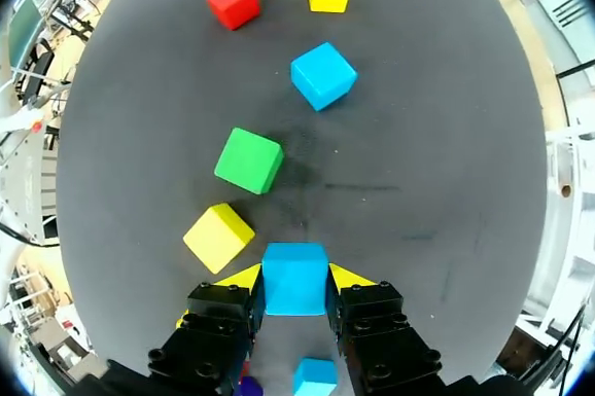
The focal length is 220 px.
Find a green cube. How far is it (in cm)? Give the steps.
Pixel: (251, 158)
Opposite edges: (239, 185), (261, 136)
Apparent size = √((261 - 239)² + (185 - 136)²) = 54 px
Actual size ≈ 3.0 cm
Distance from the camera = focal length · actual size / apparent size = 220 · 3.0 / 54 = 12.2 cm
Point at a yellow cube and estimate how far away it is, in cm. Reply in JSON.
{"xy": [217, 237], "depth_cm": 11.7}
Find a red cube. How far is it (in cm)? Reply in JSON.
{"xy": [236, 12], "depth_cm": 12.5}
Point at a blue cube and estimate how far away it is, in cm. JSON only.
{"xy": [294, 267], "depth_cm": 8.9}
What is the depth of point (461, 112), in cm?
14.8
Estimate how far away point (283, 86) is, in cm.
14.6
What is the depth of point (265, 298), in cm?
9.3
